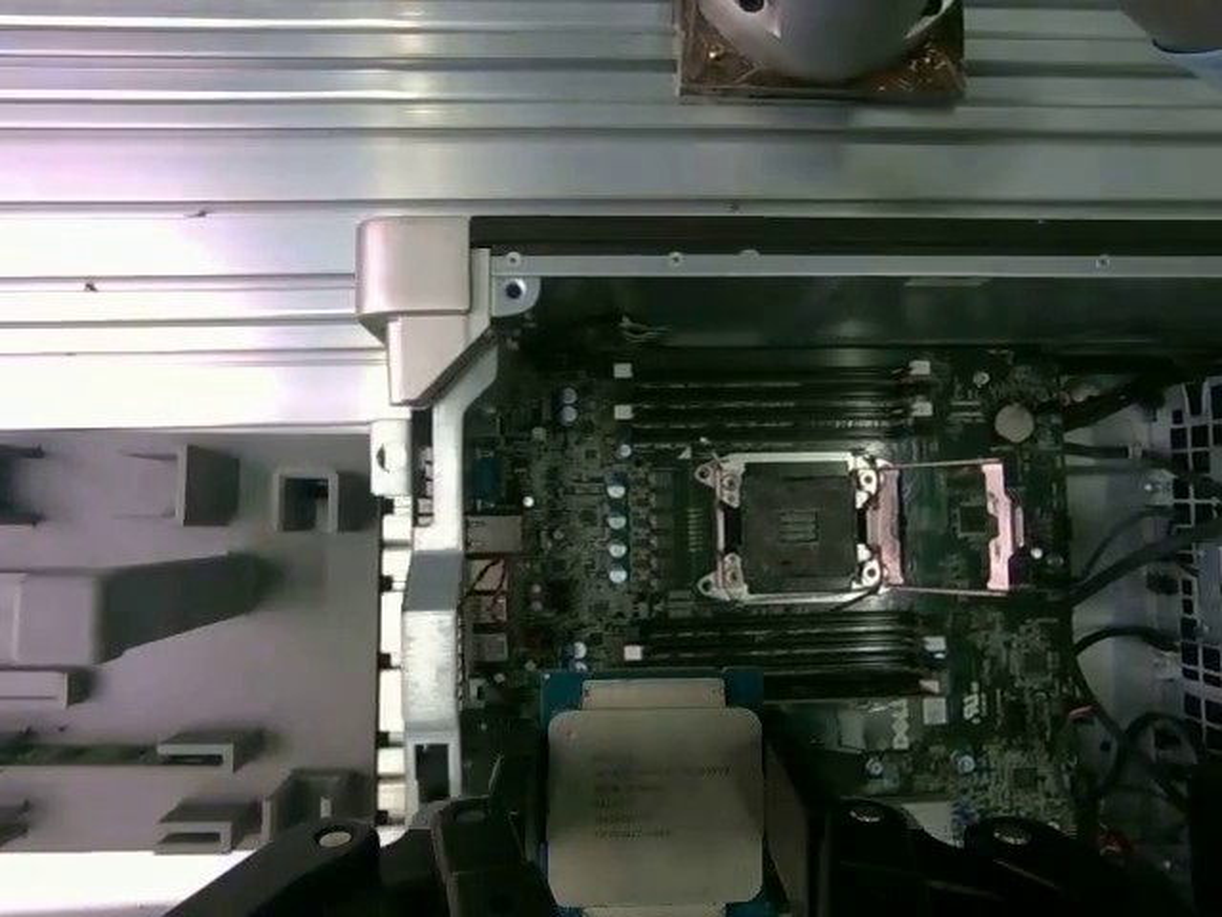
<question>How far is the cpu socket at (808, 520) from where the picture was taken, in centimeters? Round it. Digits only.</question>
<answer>38</answer>
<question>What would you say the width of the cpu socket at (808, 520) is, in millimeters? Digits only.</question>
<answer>90</answer>
